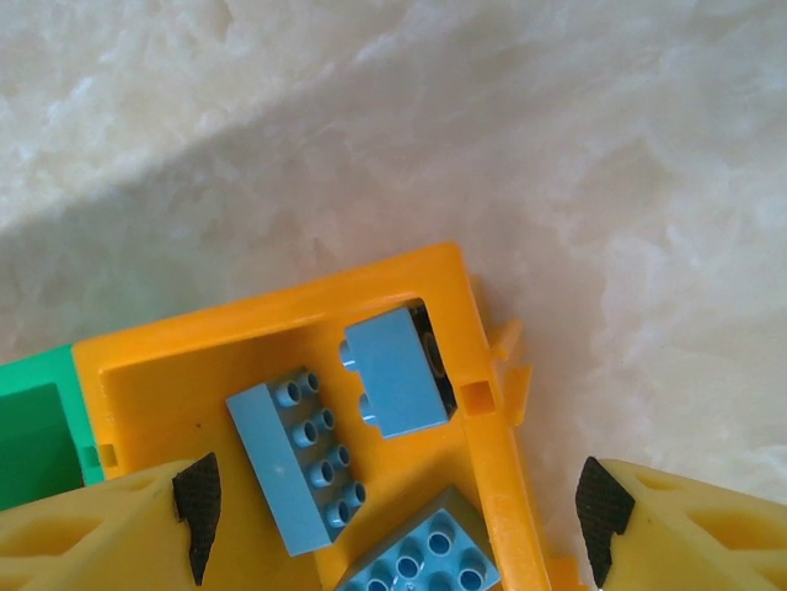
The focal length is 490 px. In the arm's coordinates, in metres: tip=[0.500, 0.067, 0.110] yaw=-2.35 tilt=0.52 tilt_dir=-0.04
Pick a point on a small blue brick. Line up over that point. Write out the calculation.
Small blue brick: pixel (408, 399)
Going straight down, the gripper lands at: (439, 432)
Gap right in the image ≈ -0.008 m
Gap up in the image ≈ 0.008 m
Image right, in the arm's axes = (cos(yaw), sin(yaw)) = (cos(-2.35), sin(-2.35)) = (-0.703, -0.711)
Image up, in the arm's axes = (-sin(yaw), cos(yaw)) = (0.711, -0.703)
Move = gap right × image right + gap up × image up = -0.008 × (-0.703, -0.711) + 0.008 × (0.711, -0.703) = (0.011, 0.000) m
New position = tip + move = (0.500, 0.067) + (0.011, 0.000) = (0.511, 0.067) m
Length of the move = √(0.011² + 0.000²) = 0.011 m
Already lined up (within 0.02 m)? 0.011 < 0.02, so yes
